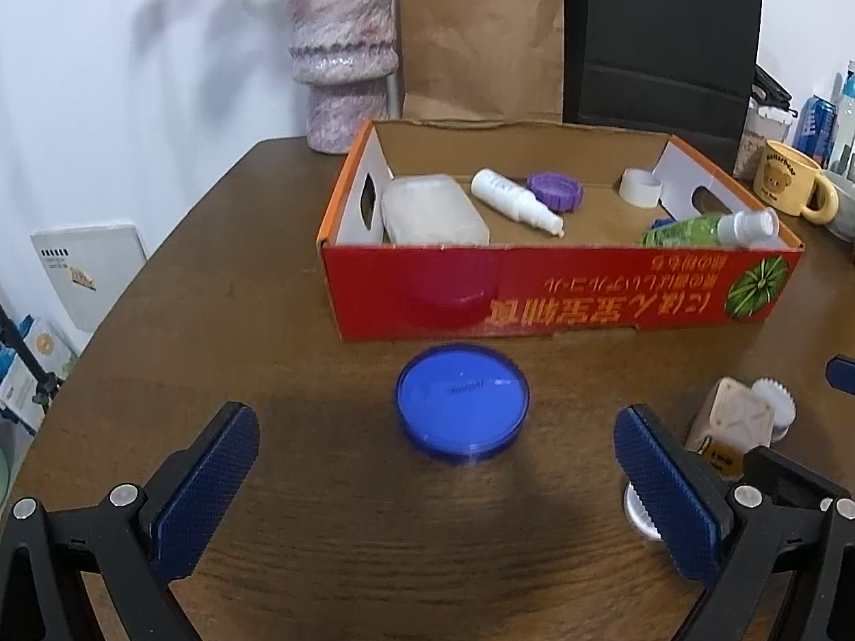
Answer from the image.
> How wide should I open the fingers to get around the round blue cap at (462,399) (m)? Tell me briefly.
Measured across, the round blue cap at (462,399) comes to 0.065 metres.
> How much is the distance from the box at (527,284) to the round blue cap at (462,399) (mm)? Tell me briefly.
distance from the box at (527,284) to the round blue cap at (462,399) is roughly 70 millimetres
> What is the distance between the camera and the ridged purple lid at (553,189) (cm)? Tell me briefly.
The range from the camera to the ridged purple lid at (553,189) is 36.9 centimetres.
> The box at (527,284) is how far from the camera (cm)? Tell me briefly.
The estimated depth of the box at (527,284) from the camera is 22.2 centimetres.
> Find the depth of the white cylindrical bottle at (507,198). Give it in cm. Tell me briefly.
Measured from the camera, the white cylindrical bottle at (507,198) is 35.2 centimetres away.
